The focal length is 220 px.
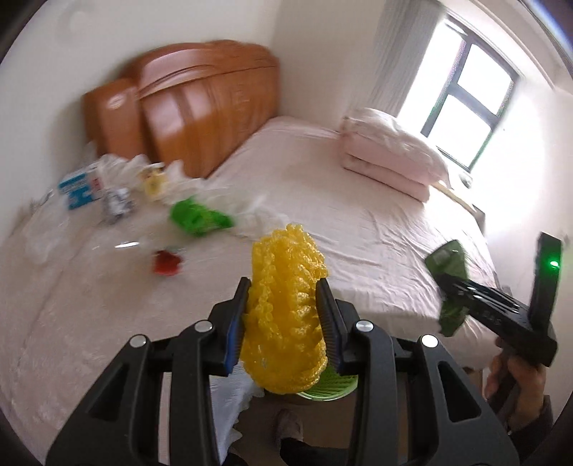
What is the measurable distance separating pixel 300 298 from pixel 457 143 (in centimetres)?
296.3

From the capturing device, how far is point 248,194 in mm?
386

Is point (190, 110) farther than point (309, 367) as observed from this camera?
Yes

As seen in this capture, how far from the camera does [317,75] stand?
4.486 ft

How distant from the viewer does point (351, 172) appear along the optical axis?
1.22 m

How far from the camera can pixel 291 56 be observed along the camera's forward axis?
1291 millimetres

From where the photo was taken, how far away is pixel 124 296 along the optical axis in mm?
235

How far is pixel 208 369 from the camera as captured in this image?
0.06 m

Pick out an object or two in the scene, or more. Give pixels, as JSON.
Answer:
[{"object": "yellow foam net sleeve", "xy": [286, 305]}]

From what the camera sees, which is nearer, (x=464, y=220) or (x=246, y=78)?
(x=246, y=78)

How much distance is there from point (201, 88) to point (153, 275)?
72.9 cm

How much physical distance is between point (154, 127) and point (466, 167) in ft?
10.17

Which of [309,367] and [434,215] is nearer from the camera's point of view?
[309,367]

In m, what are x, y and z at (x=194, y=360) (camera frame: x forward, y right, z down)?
(0.057, -0.028, 0.040)

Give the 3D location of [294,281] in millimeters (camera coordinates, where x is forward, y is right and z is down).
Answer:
(114, 6, 25)

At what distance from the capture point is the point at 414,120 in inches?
71.27

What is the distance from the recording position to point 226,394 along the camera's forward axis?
216 mm

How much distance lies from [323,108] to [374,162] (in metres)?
0.76
